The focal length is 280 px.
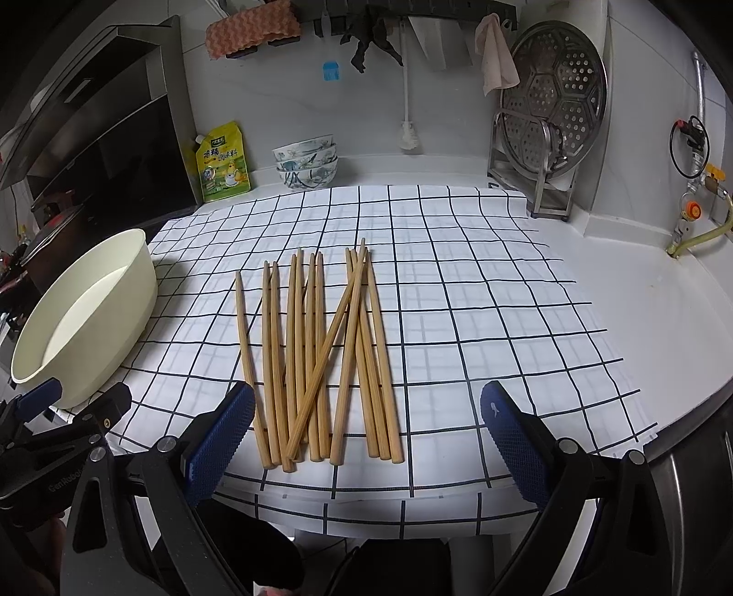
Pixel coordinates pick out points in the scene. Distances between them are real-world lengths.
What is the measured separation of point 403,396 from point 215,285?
25.7 cm

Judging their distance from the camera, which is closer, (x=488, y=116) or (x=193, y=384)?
(x=193, y=384)

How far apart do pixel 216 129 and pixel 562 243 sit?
0.719 meters

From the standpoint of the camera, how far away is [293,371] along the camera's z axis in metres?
0.210

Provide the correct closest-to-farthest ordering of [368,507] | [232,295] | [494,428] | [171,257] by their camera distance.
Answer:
[494,428] → [368,507] → [232,295] → [171,257]

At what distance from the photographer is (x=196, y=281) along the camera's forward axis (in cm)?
31.5

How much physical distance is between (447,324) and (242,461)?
0.198m

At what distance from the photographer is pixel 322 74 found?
1.338 feet

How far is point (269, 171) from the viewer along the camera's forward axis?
548 millimetres

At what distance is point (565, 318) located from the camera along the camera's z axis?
23.2 centimetres

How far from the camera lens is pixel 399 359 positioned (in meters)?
0.218

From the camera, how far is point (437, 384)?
0.199 meters

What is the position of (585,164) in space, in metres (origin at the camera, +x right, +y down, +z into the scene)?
(0.349, -0.239, 0.304)

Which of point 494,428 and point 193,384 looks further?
point 193,384

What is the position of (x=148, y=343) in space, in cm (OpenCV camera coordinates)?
(-24.5, 3.4, 24.2)

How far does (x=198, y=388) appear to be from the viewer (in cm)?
20.3

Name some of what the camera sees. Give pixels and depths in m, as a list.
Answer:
- yellow seasoning pouch (223, 163): 0.510 m
- metal rack (549, 114): 0.292 m
- checked cloth (481, 312): 0.248 m
- back stand stacked patterned bowls (305, 160): 0.420 m

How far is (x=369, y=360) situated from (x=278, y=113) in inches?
21.93
